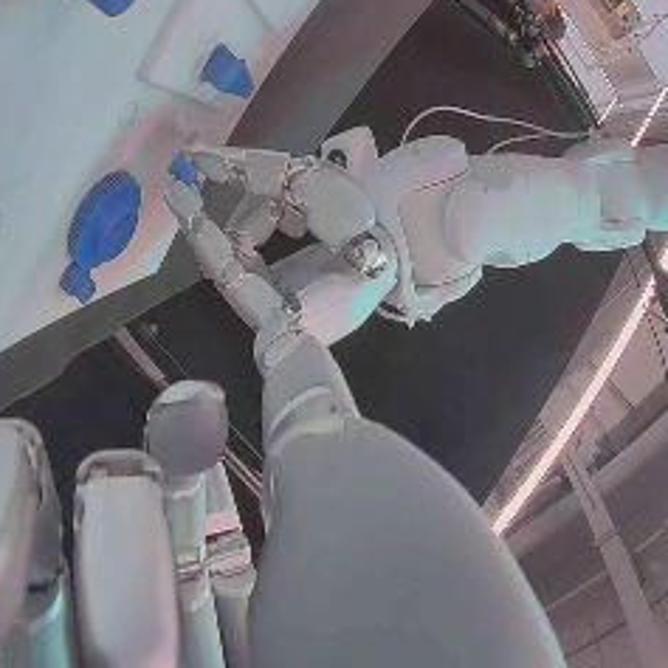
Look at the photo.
nearest pick (point (x=345, y=83), point (x=94, y=240)): Point (x=94, y=240)
point (x=116, y=116) camera depth: 0.199 m
range offset point (x=539, y=514) behind point (x=136, y=91): 2.565 m
camera depth of point (x=1, y=297): 0.180 m
spatial distance point (x=136, y=91) to point (x=345, y=83): 0.507 m
direct distance point (x=1, y=297)–point (x=539, y=514): 3.417 m
camera range to point (x=551, y=384): 1.072 m
distance from point (x=116, y=116) to point (x=551, y=384): 1.190 m
